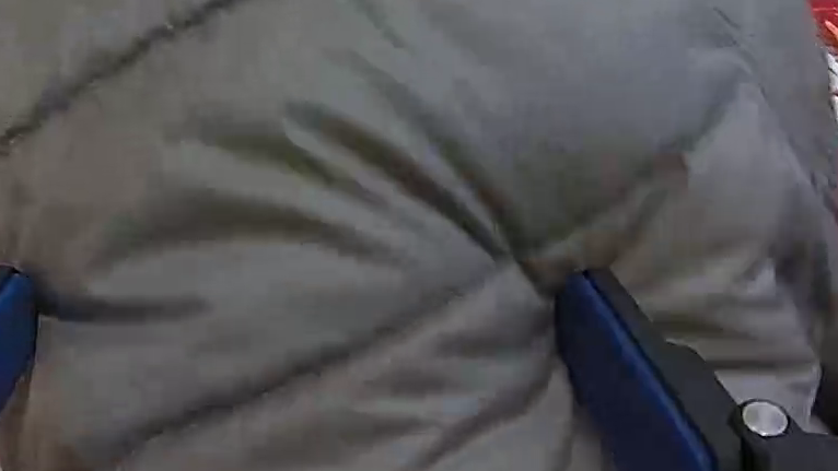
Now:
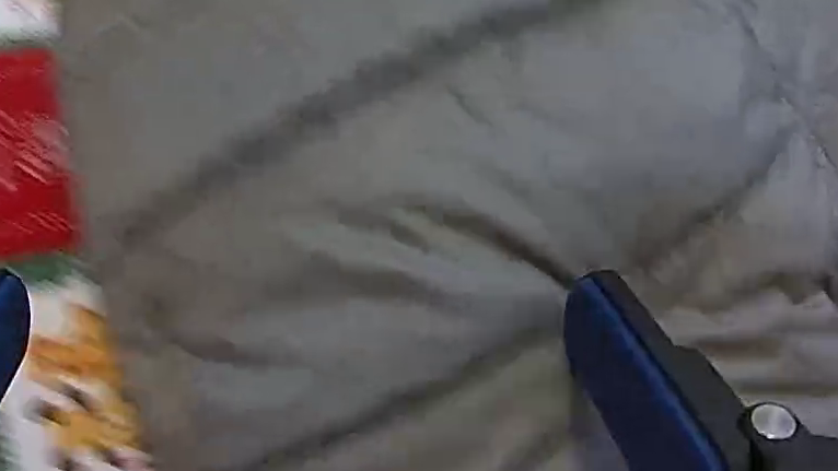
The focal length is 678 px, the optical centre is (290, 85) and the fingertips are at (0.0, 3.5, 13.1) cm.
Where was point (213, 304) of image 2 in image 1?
[72, 252]
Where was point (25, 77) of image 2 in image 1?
out of view
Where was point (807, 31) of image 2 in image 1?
out of view
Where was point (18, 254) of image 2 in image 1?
out of view
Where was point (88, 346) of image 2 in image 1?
out of view
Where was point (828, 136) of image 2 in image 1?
[773, 91]
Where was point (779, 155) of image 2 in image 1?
[727, 104]
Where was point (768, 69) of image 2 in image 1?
[712, 11]
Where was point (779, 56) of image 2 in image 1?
out of view
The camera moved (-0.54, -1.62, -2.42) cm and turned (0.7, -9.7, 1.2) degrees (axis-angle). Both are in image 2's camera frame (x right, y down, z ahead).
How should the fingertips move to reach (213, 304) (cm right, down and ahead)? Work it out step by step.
Same point in image 1: (72, 252)
Lens distortion: small
With the camera's turn undone = (72, 252) rotated by (-0.7, 9.7, -1.2) degrees = (196, 257)
Parallax in y = 257 - 304 = -47 px
Pixels from centre = 257 - 85 = 172 px
Depth = (focal length * move down - pixels from centre * move ahead) / parallax = (678 * (-1.62) - 172 * (-2.42)) / (-47) = (-1098.36 - (-416.24)) / (-47) = -682.12 / (-47) = 14.5 cm
Right of the camera ≈ -1.7 cm
Down from the camera ≈ 4.9 cm
Offset = (right, down, depth) - fingertips = (-1.7, 4.9, 14.5) - (0.0, 3.5, 13.1) = (-1.7, 1.4, 1.4) cm
Between the fingers? no
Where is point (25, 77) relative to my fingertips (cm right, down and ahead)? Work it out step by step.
Same point in image 1: out of view, so can't triangulate
Depth ≈ 25.2 cm
Right of the camera ≈ -10.4 cm
Down from the camera ≈ -0.3 cm
Offset = (right, down, depth) - fingertips = (-10.4, -0.3, 25.2) - (0.0, 3.5, 13.1) = (-10.4, -3.8, 12.1) cm
Between the fingers? no
